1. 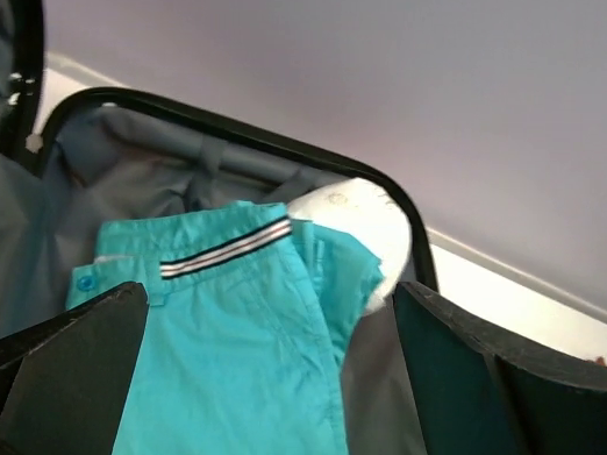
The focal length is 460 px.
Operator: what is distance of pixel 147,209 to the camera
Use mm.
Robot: Approximately 491 mm
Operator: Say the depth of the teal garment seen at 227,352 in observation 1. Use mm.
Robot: Approximately 395 mm
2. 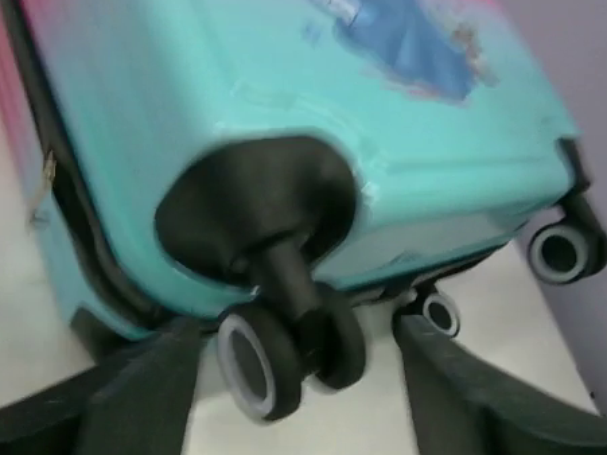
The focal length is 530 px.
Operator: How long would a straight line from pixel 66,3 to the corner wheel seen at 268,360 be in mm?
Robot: Approximately 211 mm
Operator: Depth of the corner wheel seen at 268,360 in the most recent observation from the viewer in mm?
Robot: Approximately 203 mm
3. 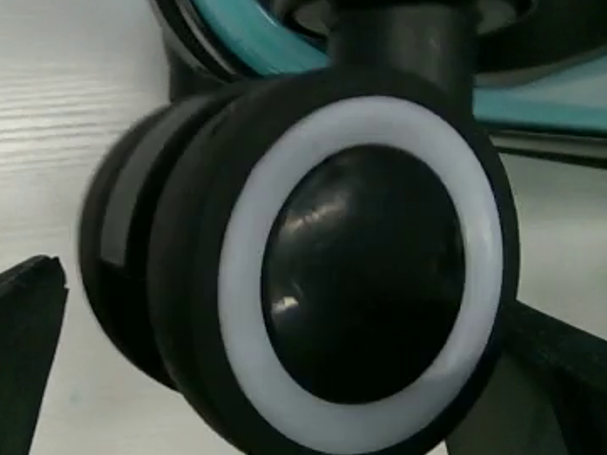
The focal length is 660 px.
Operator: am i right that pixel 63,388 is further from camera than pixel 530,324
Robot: Yes
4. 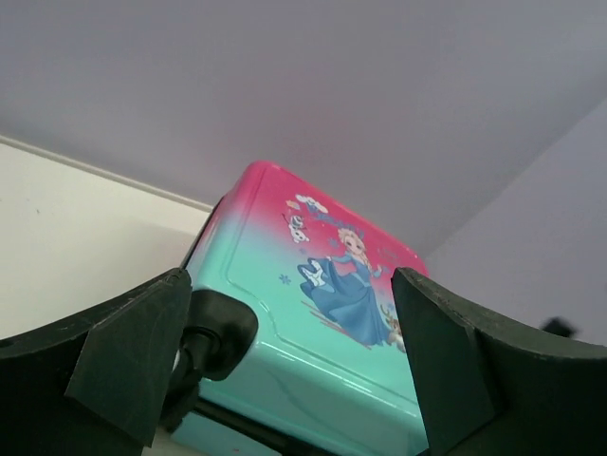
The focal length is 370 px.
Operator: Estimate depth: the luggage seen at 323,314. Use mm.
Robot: Approximately 422 mm
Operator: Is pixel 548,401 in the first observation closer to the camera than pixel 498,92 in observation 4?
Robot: Yes
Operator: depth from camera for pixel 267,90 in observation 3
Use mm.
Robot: Approximately 84 mm
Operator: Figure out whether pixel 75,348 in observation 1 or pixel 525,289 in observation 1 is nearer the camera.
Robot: Pixel 75,348 in observation 1
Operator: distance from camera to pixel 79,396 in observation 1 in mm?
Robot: Approximately 101 mm
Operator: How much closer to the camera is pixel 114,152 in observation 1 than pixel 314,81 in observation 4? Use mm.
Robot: 235 mm
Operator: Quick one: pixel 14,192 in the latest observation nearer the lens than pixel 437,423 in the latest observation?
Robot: No
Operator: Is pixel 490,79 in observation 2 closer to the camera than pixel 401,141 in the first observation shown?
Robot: Yes
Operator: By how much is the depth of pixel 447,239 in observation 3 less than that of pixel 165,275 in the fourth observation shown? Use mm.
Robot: 38 mm
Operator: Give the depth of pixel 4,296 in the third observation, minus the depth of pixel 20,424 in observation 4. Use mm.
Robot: 51 mm
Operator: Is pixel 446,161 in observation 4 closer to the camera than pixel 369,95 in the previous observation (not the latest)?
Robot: No
